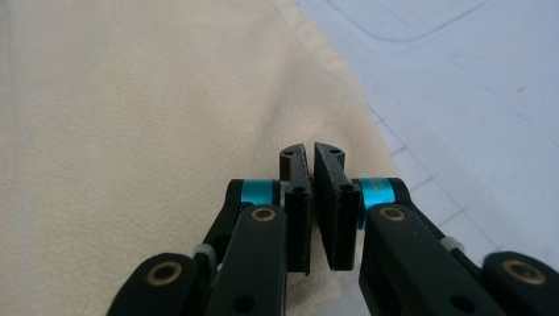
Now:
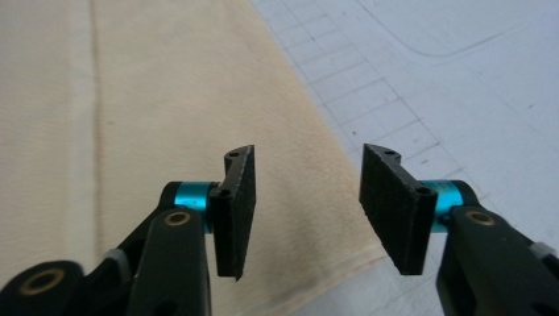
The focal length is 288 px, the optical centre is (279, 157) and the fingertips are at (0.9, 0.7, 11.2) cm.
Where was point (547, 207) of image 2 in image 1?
[543, 219]
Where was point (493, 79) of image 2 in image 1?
[473, 61]
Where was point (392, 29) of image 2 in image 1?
[351, 15]
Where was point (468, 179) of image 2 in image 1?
[440, 190]
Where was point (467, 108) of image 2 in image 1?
[440, 100]
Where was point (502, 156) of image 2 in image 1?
[484, 157]
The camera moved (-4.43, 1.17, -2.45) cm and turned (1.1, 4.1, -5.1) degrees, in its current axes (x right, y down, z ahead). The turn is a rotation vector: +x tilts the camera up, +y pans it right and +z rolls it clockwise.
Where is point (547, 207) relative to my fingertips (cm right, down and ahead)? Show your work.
Same point in image 1: (543, 219)
Lens distortion: small
With the camera's turn undone = (543, 219) rotated by (-1.1, -4.1, 5.1) degrees = (502, 242)
Disparity in x = 502 - 547 = -45 px
Pixels from centre = 502 - 279 = 223 px
Depth = (focal length · move right - pixels from centre · move ahead) / disparity = (288 · (-4.43) - 223 · (-2.45)) / (-45) = (-1275.84 - (-546.35)) / (-45) = -729.49 / (-45) = 16.2 cm
Right of the camera ≈ 15.3 cm
Down from the camera ≈ 2.9 cm
From the fingertips = (right, down, depth) - fingertips = (15.3, 2.9, 16.2) - (0.9, 0.7, 11.2) = (14.4, 2.2, 5.0) cm
If I closed now, would that point be between the fingertips? no
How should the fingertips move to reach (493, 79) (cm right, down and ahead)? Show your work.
Same point in image 1: (473, 61)
Lens distortion: small
With the camera's turn undone = (473, 61) rotated by (-1.1, -4.1, 5.1) degrees = (450, 87)
Disparity in x = 450 - 493 = -43 px
Pixels from centre = 450 - 279 = 171 px
Depth = (focal length · move right - pixels from centre · move ahead) / disparity = (288 · (-4.43) - 171 · (-2.45)) / (-43) = (-1275.84 - (-418.95)) / (-43) = -856.89 / (-43) = 19.9 cm
Right of the camera ≈ 15.0 cm
Down from the camera ≈ -5.5 cm
From the fingertips = (right, down, depth) - fingertips = (15.0, -5.5, 19.9) - (0.9, 0.7, 11.2) = (14.1, -6.2, 8.7) cm
If I closed now, would that point be between the fingertips? no
